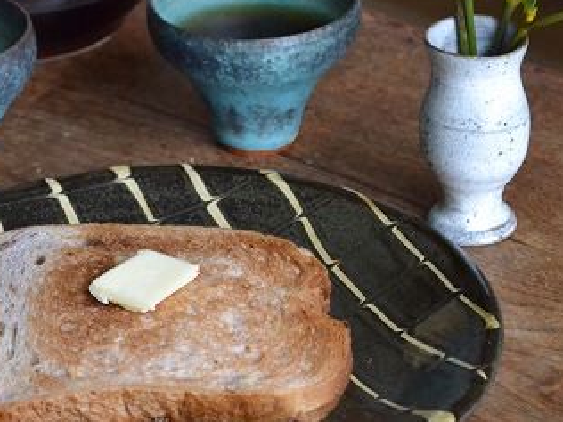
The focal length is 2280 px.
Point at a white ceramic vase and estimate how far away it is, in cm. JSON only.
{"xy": [473, 132], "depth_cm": 86.1}
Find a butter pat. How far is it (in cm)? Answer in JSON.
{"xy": [143, 280], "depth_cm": 81.2}
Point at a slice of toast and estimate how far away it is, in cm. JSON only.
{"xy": [161, 349], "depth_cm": 79.1}
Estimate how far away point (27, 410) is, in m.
0.770
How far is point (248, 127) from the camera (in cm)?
93.2
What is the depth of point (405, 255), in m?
0.849
